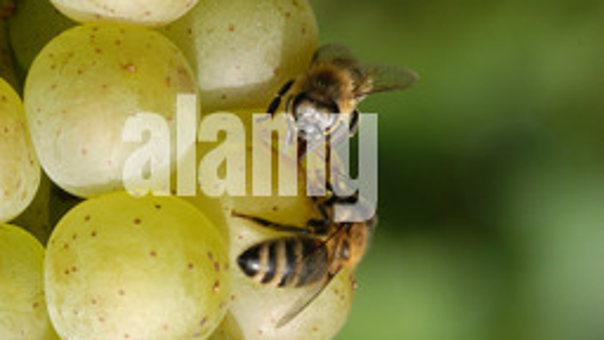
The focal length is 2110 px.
How far away does the bee @ (333,95) sit from the point where this was shot? 17.1 centimeters.
